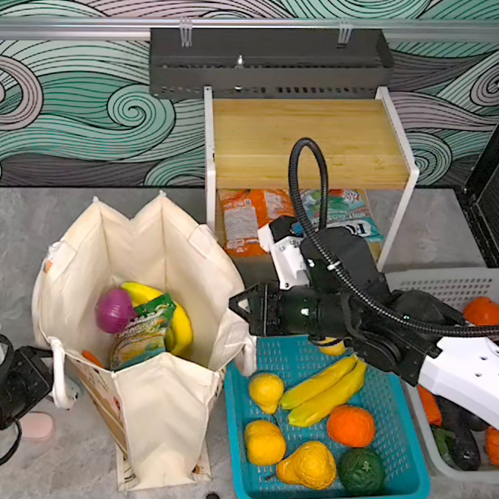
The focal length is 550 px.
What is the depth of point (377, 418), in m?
0.853
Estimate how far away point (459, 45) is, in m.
1.014
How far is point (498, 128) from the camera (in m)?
1.140
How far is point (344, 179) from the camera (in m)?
0.792
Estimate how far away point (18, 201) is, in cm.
121.7
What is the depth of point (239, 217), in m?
0.937
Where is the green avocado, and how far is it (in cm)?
(361, 471), 79.3 cm
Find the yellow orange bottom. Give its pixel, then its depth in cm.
(265, 442), 81.8 cm
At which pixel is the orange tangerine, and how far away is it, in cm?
(349, 425), 83.3 cm
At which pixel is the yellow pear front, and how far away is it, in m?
(311, 465), 0.792 m
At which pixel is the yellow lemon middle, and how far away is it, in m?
(268, 390), 0.884 m
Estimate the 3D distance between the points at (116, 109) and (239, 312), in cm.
58.2
